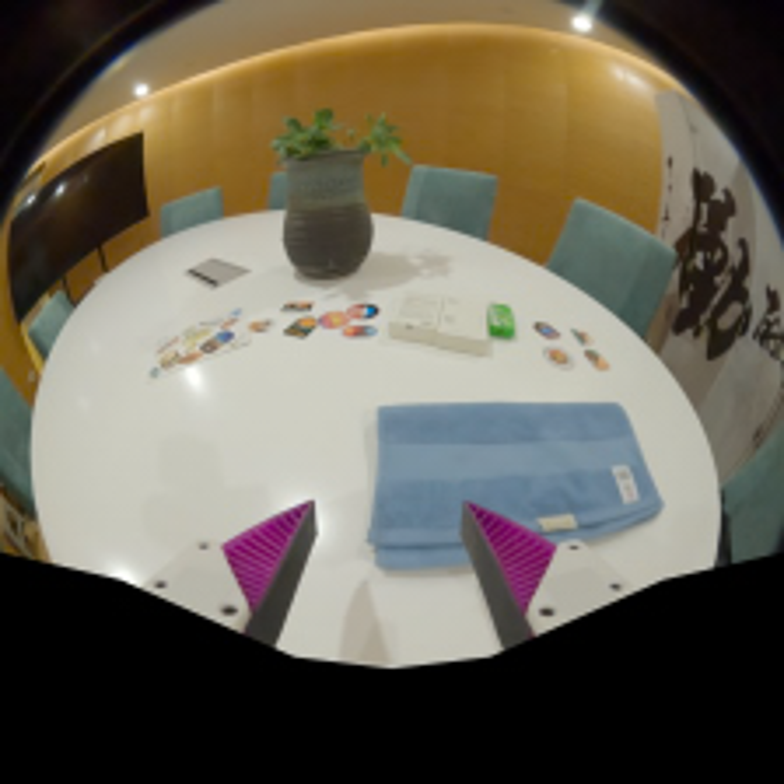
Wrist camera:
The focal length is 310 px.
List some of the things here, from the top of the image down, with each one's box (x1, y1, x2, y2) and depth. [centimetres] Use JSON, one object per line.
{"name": "green plant", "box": [270, 108, 410, 164], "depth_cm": 39.5}
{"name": "gray ceramic vase", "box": [284, 150, 374, 280], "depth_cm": 52.0}
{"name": "teal chair", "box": [402, 164, 497, 238], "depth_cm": 125.5}
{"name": "teal chair", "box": [266, 172, 287, 210], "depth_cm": 152.6}
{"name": "teal chair", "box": [161, 186, 224, 238], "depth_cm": 142.4}
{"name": "teal chair", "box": [546, 200, 676, 336], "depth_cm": 79.0}
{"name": "gray notebook", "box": [186, 259, 248, 287], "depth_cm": 72.4}
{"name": "white box", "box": [388, 294, 444, 343], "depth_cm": 45.8}
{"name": "white box", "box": [434, 298, 490, 357], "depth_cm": 45.7}
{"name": "green packet", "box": [486, 304, 514, 340], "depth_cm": 48.8}
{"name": "round colorful sticker", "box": [318, 312, 350, 329], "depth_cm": 51.0}
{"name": "round colorful sticker", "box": [542, 346, 574, 368], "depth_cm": 45.4}
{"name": "blue towel", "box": [368, 402, 662, 570], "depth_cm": 28.0}

